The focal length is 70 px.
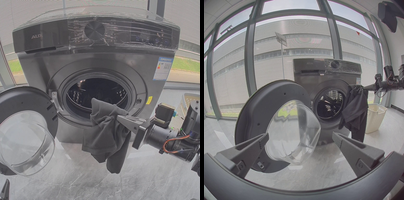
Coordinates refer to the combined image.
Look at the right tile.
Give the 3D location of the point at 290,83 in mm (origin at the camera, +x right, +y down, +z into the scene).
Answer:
(-50, -64, 256)

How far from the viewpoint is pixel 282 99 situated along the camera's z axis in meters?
0.22

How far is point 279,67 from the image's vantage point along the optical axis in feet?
3.24

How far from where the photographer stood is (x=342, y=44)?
0.93 m

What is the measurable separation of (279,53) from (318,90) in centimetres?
97.3

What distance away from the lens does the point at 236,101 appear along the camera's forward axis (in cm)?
98.3

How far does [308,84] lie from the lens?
459 millimetres

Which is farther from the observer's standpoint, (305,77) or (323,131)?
(323,131)

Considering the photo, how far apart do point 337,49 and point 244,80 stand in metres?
1.66

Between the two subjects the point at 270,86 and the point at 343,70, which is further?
the point at 343,70

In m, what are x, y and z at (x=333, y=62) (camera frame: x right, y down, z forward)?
(0.210, -0.262, 0.424)

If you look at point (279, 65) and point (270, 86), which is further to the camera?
point (279, 65)

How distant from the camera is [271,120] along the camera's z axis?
18.9 centimetres

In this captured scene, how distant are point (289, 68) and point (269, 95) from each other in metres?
0.97

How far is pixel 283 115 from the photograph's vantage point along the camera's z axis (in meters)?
0.23

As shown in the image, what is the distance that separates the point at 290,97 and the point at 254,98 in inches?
5.33

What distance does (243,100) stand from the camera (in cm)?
99.4
